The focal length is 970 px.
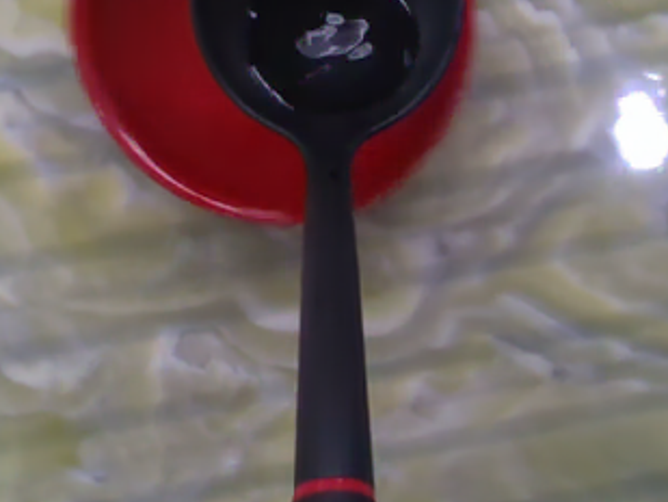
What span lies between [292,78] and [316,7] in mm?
24

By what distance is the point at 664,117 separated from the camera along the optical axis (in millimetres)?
463

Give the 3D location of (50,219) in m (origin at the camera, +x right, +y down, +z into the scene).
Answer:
(-0.129, -0.014, 0.450)

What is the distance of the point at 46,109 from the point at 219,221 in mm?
92

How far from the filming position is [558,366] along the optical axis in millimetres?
466

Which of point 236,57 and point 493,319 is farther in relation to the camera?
point 493,319

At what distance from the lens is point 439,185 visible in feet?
1.506

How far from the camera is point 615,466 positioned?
470mm

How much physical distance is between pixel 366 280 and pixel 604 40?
0.158 m

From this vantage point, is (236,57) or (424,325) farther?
(424,325)

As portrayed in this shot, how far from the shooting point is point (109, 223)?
0.452 m

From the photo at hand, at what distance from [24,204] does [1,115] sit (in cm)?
4.1

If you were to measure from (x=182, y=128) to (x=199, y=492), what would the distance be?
0.171 m

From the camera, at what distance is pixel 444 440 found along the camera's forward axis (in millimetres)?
466

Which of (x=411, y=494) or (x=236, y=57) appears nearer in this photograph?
(x=236, y=57)

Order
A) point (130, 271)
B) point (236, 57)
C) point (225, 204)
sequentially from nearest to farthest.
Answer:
point (236, 57)
point (225, 204)
point (130, 271)

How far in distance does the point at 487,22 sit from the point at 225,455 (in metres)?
0.236

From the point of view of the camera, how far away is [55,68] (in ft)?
1.467

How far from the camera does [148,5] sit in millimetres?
424

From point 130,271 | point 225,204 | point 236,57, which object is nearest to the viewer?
point 236,57

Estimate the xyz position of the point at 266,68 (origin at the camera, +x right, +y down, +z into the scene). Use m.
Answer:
(-0.020, -0.054, 0.291)

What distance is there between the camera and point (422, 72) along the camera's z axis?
285 millimetres

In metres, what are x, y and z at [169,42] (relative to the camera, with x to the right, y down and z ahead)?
(-0.071, -0.091, 0.431)
